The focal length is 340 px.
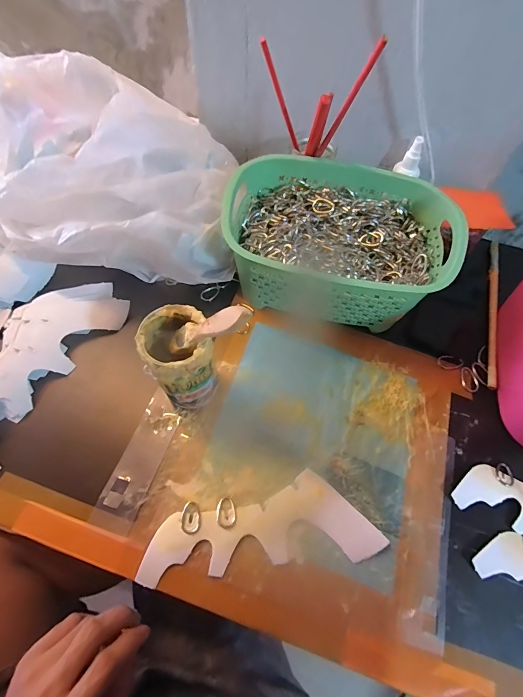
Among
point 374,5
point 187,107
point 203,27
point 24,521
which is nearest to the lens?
point 24,521

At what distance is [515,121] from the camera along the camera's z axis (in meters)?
0.434

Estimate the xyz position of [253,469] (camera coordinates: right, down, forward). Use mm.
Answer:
(-9, 133, 376)

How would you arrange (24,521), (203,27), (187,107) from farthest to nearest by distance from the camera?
(187,107) → (203,27) → (24,521)

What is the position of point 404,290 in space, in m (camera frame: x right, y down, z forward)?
(0.156, -0.063, 0.372)

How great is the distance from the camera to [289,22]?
422mm

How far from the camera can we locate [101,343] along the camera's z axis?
1.459ft

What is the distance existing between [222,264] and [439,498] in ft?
1.233

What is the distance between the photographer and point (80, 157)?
14.67 inches

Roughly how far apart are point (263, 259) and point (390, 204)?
213 millimetres

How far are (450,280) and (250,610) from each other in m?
0.382

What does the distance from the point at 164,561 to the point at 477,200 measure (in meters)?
0.598

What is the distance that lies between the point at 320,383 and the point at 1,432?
1.221ft

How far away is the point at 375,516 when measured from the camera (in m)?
0.358

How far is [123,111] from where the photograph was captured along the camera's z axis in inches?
14.91

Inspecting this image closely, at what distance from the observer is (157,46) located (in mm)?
583

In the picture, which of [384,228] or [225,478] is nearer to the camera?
[225,478]

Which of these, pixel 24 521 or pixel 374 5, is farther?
pixel 374 5

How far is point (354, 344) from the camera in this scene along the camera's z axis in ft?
1.490

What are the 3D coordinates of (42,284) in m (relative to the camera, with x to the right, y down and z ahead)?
(-0.307, -0.090, 0.480)

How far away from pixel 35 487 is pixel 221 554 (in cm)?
20.8

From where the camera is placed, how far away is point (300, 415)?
40.5 cm

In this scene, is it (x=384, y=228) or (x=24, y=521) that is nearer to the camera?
(x=24, y=521)
